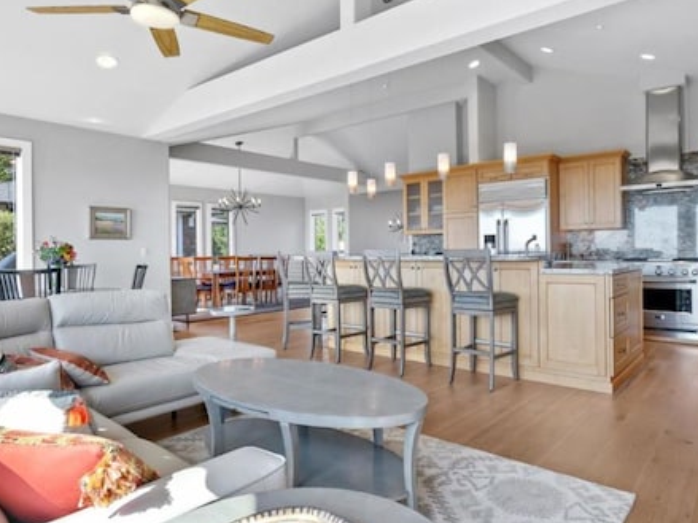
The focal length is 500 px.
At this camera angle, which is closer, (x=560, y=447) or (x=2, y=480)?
(x=2, y=480)

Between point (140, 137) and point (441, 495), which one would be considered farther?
point (140, 137)

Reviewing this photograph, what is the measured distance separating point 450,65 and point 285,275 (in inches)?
137

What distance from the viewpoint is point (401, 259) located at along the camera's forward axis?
4720 millimetres

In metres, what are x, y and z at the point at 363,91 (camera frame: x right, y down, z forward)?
(0.23, -2.44, 7.02)

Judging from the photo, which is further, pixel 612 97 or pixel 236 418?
pixel 612 97

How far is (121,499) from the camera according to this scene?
1212mm

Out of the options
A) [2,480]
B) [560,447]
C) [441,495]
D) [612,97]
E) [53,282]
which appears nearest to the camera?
[2,480]

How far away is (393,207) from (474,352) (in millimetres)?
7637

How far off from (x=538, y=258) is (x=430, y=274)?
41.8 inches

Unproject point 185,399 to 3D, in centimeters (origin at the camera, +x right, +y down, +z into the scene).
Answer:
(-94, 80, 305)

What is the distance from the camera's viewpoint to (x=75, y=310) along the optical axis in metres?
3.27

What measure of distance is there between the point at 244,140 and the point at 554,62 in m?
5.58

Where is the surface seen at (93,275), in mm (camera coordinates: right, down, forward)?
(-2888, 151, 6035)

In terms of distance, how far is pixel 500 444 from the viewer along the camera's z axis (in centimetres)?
273

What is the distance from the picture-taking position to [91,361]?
3077 mm

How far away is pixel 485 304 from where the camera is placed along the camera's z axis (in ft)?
12.6

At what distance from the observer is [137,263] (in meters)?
6.83

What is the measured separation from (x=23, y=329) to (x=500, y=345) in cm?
328

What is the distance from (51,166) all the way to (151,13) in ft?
13.6

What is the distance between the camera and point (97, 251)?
21.1 ft

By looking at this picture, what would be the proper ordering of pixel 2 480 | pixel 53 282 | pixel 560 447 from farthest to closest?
pixel 53 282 > pixel 560 447 > pixel 2 480

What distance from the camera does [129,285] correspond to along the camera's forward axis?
681 centimetres
